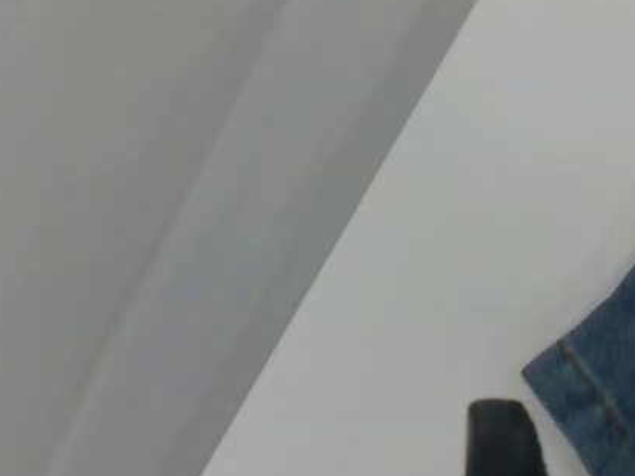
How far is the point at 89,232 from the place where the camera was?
403 millimetres

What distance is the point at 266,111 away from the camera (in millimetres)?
396

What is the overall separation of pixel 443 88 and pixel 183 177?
12.6 centimetres

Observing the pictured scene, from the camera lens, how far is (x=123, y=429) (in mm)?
405

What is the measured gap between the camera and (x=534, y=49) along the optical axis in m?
0.32

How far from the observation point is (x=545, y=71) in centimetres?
31.2

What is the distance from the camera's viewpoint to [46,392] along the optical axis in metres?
0.41

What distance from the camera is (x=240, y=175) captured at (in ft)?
1.31

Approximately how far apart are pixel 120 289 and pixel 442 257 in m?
0.16

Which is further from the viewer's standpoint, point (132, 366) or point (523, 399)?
point (132, 366)

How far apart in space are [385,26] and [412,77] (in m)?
0.03

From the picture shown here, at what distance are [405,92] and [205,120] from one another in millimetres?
93

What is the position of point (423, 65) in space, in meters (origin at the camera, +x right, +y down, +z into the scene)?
(0.040, -0.065, 0.351)

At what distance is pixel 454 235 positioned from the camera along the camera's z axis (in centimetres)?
31.9

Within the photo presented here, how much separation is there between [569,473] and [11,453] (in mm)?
252

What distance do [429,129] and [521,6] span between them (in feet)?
0.17

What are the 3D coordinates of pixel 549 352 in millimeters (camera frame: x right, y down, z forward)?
(67, 33, 268)

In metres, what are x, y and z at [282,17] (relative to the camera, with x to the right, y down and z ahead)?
(-0.014, -0.091, 0.393)

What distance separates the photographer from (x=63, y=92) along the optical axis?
382 mm
